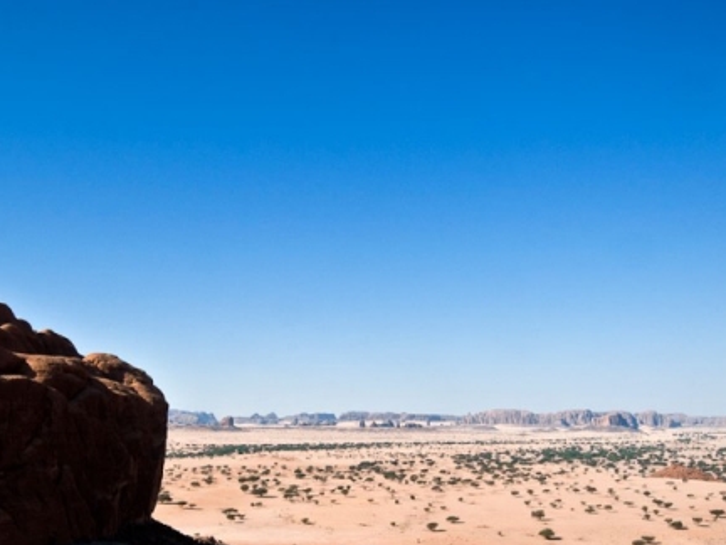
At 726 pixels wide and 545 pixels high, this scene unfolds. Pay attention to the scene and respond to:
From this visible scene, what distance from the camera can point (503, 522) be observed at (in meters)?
69.6

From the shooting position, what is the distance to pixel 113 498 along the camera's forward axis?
3039 centimetres

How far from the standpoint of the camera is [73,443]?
1133 inches

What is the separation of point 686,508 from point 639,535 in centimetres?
1755

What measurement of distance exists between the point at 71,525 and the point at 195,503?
50.7 meters

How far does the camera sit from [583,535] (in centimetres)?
6375

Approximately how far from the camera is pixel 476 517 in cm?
7199

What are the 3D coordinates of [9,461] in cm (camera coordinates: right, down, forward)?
(-1235, 658, 2582)

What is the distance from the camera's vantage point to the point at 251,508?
73715mm

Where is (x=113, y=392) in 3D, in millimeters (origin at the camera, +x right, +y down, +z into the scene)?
(-10718, 5139, 32307)

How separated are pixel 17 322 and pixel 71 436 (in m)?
6.59

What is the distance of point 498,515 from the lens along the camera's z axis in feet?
241

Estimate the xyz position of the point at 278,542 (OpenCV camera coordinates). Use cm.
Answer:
(-635, 1968, 5578)

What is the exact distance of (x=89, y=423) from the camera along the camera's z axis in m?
29.9

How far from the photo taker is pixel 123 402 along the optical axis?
3260cm
